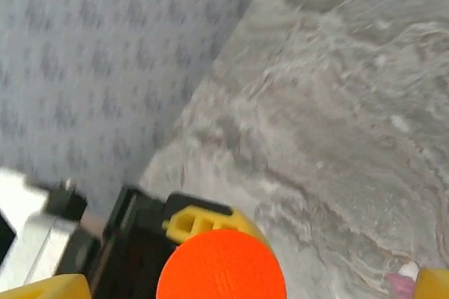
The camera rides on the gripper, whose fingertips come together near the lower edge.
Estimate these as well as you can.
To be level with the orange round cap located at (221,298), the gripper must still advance 1.7 inches.
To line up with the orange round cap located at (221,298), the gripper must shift left.
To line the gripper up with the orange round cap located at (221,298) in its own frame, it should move 0.4 inches to the left and 1.9 inches down.
